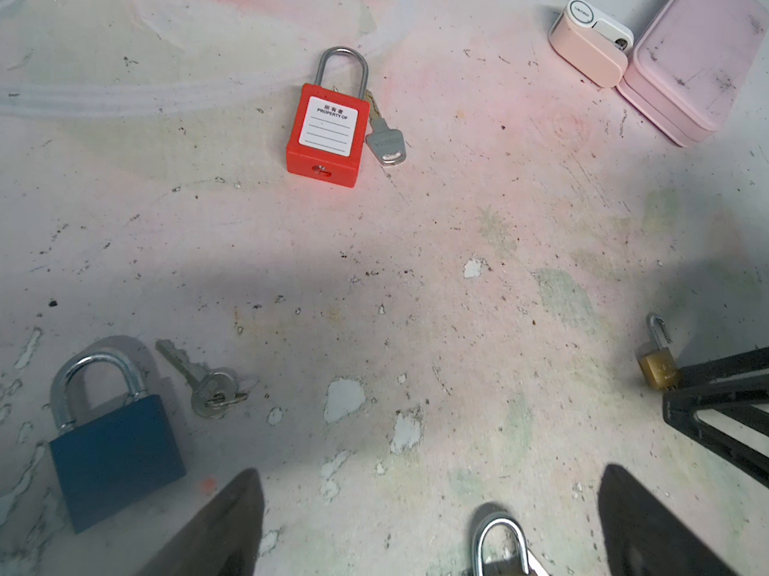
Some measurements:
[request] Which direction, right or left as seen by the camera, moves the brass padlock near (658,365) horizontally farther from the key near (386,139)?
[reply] Right.
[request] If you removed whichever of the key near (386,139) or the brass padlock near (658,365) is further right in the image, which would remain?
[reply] The key.
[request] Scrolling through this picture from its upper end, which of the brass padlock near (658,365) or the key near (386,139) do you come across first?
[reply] The key.
